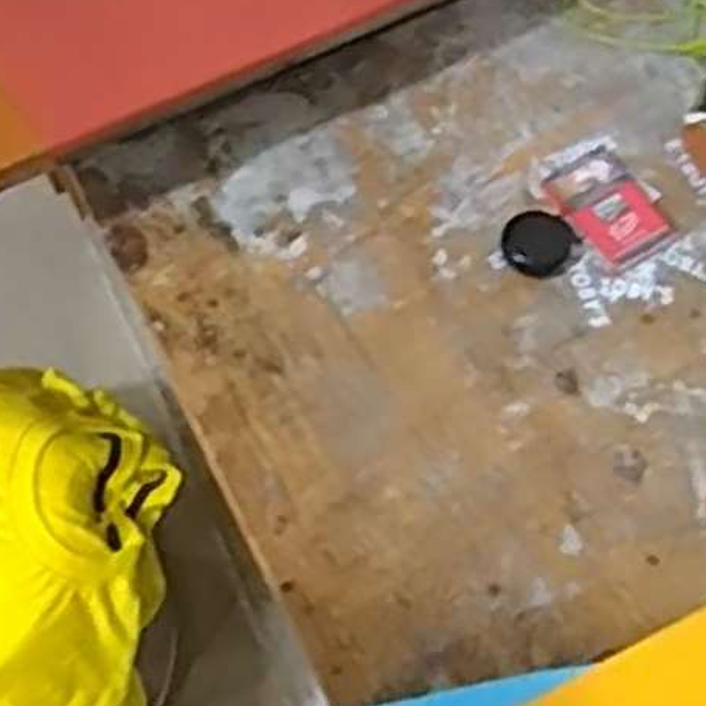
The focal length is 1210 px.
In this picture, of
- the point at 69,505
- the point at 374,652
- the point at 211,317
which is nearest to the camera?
the point at 374,652

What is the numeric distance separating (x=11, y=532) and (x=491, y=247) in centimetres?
47.9

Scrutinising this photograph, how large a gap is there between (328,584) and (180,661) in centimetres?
85.2

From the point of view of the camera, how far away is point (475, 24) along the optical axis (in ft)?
3.008

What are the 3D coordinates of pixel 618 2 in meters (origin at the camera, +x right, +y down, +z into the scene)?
(0.209, -0.275, 0.925)

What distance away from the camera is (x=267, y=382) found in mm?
802

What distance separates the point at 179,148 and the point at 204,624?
851 mm

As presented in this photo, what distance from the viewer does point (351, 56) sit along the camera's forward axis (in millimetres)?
897

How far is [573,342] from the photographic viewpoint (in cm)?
81.8

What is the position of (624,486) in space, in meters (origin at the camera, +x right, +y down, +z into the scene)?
(0.172, 0.083, 0.781)

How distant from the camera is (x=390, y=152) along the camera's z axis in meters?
0.872

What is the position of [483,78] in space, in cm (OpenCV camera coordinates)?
(10.0, -20.9, 90.2)

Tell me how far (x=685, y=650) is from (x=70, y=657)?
0.620 meters

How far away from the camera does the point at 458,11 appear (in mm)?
922

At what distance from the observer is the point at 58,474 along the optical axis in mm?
1057

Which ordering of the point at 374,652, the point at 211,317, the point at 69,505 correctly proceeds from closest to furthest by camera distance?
the point at 374,652 → the point at 211,317 → the point at 69,505

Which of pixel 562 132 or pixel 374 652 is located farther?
pixel 562 132

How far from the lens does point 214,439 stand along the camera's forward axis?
31.12 inches

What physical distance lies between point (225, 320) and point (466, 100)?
0.250 m

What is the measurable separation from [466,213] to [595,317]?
0.117 meters

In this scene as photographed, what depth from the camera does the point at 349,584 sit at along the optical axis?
754 mm

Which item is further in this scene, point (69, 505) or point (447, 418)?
point (69, 505)
